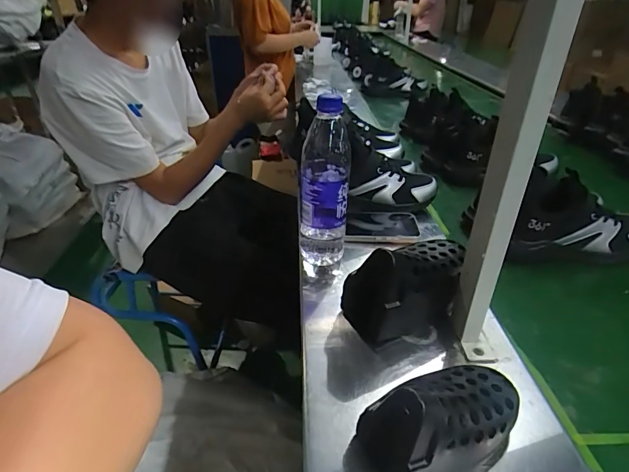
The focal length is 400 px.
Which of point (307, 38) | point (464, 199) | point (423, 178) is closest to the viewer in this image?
point (423, 178)

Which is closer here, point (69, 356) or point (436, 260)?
point (69, 356)

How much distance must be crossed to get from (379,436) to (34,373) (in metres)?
0.256

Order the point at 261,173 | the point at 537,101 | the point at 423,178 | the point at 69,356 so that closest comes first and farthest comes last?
the point at 69,356
the point at 537,101
the point at 423,178
the point at 261,173

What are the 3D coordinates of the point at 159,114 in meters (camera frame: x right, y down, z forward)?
(-0.369, -0.290, 0.962)

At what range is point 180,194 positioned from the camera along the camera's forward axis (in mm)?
994

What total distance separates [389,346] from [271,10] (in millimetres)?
1926

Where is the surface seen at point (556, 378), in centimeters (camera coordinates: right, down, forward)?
(26.1, 15.4, 43.5)

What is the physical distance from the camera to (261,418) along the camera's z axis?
0.957 meters

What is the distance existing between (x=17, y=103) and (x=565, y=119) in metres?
2.339

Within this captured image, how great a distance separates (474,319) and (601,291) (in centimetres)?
26.6

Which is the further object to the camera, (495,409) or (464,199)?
(464,199)

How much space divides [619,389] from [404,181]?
1.311ft

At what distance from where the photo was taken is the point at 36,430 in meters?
0.158

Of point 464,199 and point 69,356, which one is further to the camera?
point 464,199

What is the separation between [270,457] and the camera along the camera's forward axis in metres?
0.885

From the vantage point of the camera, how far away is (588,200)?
22.80 inches

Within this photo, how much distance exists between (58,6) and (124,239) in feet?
4.690

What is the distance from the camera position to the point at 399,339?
455 mm

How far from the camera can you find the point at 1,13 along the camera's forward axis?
1.442 meters

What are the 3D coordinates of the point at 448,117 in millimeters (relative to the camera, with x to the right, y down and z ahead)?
(296, -263, 892)

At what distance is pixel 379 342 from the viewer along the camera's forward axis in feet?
1.442

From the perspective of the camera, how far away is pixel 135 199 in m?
0.911
